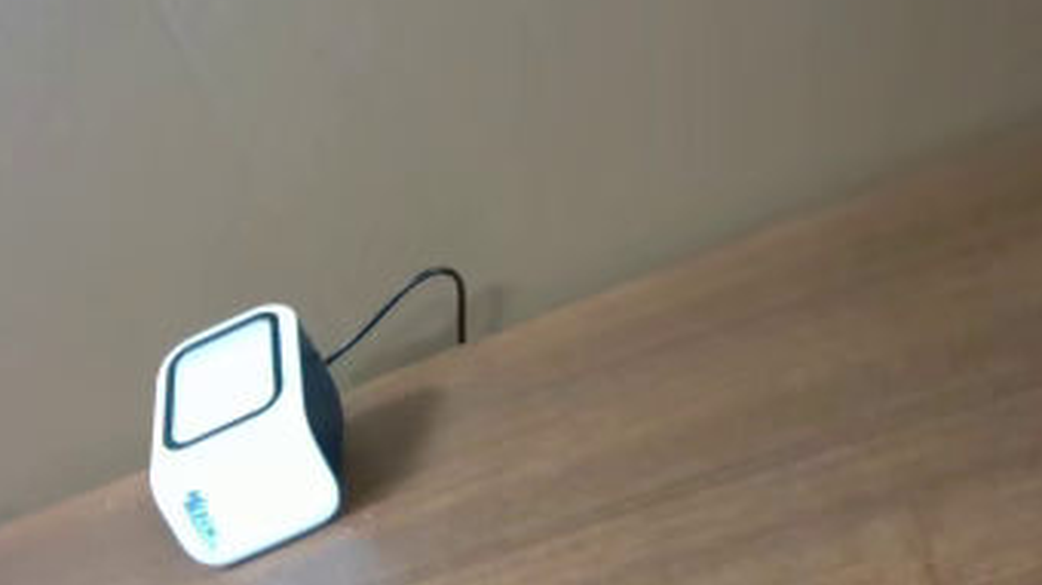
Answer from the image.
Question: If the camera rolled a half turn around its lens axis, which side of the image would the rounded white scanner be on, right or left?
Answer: right

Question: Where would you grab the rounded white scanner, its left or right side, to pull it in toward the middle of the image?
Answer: right

